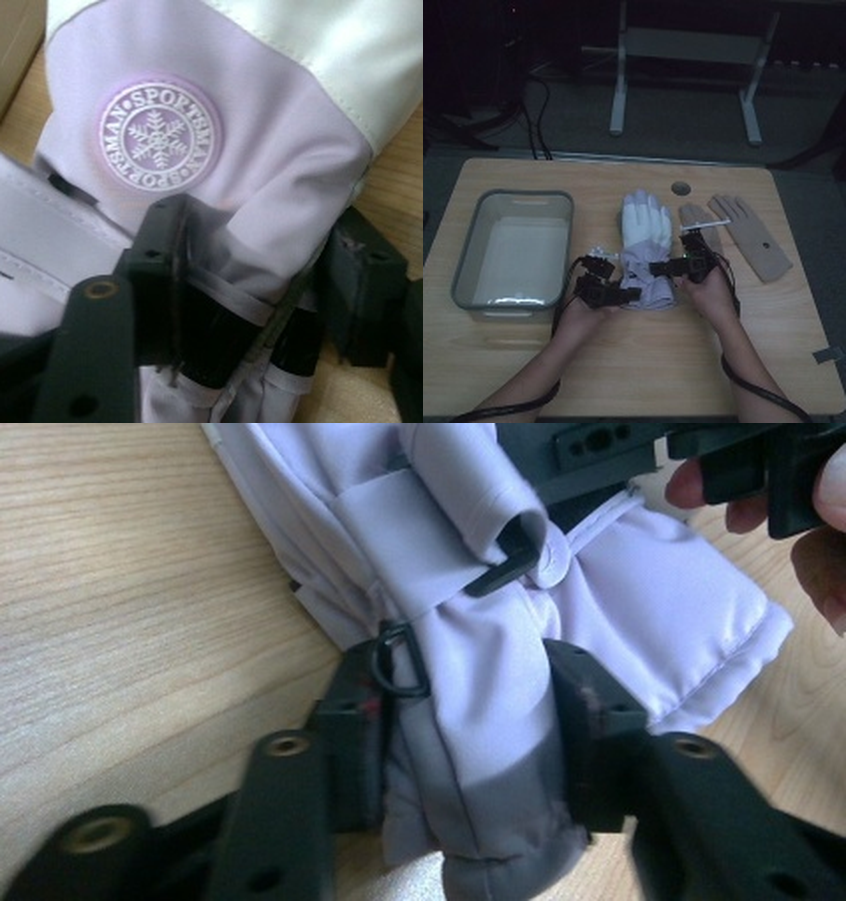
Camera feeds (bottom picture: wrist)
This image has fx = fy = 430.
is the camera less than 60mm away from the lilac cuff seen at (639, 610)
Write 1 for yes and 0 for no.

0

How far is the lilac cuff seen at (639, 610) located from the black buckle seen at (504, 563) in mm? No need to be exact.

53

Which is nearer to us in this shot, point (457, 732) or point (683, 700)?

point (457, 732)

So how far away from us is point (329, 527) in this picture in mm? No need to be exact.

91

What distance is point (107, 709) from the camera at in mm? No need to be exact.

87

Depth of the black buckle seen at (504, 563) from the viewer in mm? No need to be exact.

89

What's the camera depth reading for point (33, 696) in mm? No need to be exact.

83

